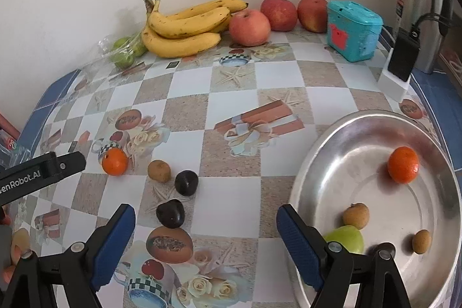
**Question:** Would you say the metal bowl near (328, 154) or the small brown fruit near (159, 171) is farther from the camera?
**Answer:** small brown fruit

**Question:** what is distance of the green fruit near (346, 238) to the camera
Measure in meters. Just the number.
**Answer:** 0.116

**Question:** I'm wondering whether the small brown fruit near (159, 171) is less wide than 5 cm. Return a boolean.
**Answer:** True

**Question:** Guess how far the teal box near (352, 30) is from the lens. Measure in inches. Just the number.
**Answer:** 7.3

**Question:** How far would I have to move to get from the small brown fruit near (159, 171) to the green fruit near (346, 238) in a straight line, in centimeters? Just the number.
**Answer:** 19.3

